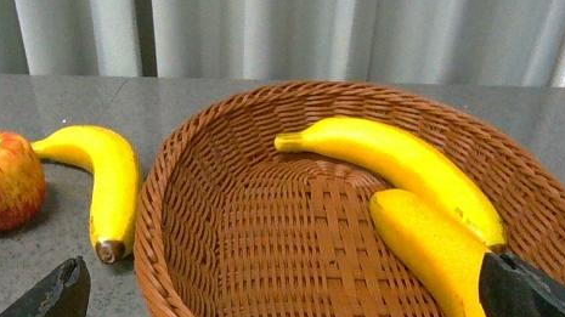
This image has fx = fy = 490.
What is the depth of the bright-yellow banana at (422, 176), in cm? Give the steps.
Actual span ≈ 15.7 cm
Opposite edges: (310, 126), (496, 210)
Apparent span = sqrt((496 - 310)^2 + (210 - 126)^2) = 204 px
Distance from the camera = focal length * actual span / apparent span = 490 * 15.7 / 204 = 37.7 cm
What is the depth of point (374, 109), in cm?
42.8
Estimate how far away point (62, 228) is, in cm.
36.2
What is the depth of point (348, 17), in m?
0.62
